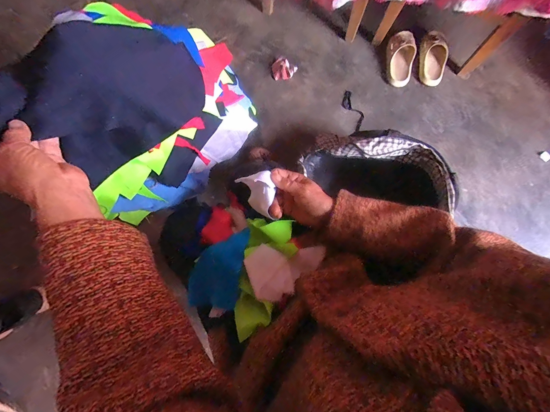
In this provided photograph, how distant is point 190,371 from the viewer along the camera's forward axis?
230 mm

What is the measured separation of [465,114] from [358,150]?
0.53 metres

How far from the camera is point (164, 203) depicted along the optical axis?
0.46 metres

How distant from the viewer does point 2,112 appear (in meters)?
0.28

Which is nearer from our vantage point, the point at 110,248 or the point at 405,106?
the point at 110,248

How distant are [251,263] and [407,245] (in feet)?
0.75

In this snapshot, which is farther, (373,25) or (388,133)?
(373,25)

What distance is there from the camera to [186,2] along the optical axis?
1015 mm

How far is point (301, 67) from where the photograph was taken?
0.98m

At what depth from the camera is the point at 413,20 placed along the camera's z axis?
93.8cm

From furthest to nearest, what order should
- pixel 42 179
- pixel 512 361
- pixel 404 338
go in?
pixel 42 179 → pixel 404 338 → pixel 512 361

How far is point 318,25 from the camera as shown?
3.144ft

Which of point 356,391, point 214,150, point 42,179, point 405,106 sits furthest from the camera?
point 405,106

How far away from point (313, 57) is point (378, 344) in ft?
3.34

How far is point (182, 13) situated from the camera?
1.03 metres

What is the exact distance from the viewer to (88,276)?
0.778 feet

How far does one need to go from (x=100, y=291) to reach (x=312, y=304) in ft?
0.76

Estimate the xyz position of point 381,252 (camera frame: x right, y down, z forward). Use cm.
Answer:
(15.6, 6.8, 37.6)

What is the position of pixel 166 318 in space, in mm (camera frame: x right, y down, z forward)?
(-108, 113, 259)

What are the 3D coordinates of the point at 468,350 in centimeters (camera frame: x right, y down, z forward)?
(11.7, 8.7, 15.6)

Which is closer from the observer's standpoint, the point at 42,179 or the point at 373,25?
the point at 42,179

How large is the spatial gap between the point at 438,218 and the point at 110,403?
421mm

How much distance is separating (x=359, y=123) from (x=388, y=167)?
0.25 m
